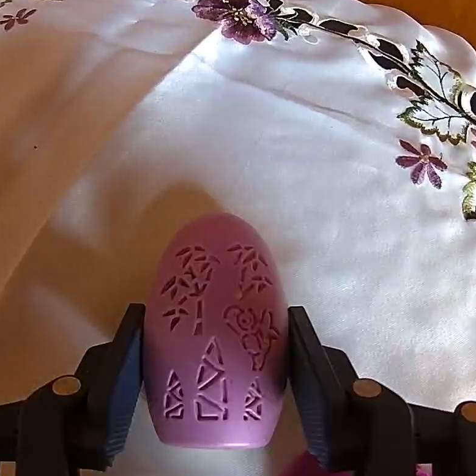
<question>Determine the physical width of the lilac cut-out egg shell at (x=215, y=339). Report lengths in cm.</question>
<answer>4.0 cm</answer>
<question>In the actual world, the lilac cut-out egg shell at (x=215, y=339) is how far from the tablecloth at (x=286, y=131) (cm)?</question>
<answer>approx 10.3 cm</answer>
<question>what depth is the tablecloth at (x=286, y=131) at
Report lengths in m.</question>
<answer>The camera is 0.164 m from the tablecloth at (x=286, y=131).</answer>
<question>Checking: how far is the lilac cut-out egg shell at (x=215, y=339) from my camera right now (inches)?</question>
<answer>Approximately 3.8 in.</answer>
